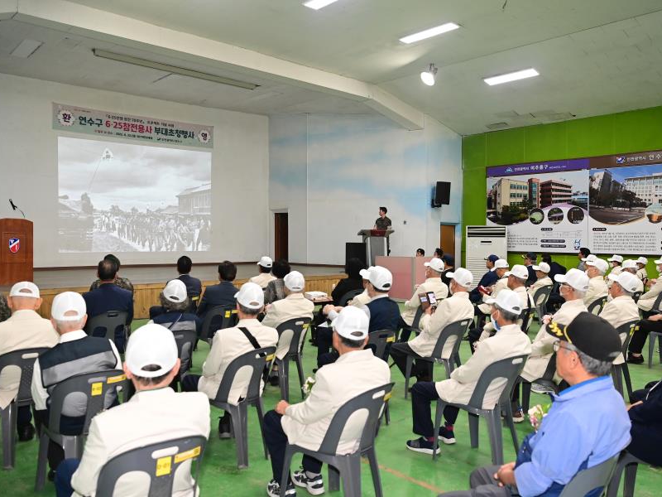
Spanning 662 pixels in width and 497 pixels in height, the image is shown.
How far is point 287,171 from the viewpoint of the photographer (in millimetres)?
15463

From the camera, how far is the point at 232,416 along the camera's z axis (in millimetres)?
3193

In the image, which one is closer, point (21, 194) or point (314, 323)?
point (314, 323)

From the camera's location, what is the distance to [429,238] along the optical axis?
13.1 m

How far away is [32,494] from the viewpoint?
2893 mm

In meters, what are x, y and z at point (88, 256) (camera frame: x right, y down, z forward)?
(-6.03, 0.20, 12.93)

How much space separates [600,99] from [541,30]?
10.7ft

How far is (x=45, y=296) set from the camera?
797 cm

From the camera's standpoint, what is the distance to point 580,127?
11.9m

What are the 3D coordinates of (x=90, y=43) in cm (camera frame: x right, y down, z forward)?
(-459, -391, 990)

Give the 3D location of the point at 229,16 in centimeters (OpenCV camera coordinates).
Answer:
(-164, -376, 837)

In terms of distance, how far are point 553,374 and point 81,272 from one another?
11.1m

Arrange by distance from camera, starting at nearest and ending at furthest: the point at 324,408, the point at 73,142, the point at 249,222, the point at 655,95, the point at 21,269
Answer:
1. the point at 324,408
2. the point at 21,269
3. the point at 655,95
4. the point at 73,142
5. the point at 249,222

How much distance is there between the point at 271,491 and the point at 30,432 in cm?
198

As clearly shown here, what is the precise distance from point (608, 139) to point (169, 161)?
10963mm

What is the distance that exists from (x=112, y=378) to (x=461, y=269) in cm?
363

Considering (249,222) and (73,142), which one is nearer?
(73,142)

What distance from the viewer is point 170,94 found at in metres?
13.4

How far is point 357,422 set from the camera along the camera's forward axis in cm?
243

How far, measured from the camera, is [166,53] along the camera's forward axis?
909cm

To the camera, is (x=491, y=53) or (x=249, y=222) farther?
(x=249, y=222)

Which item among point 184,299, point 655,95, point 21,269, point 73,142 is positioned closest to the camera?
point 184,299

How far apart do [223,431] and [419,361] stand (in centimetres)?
176
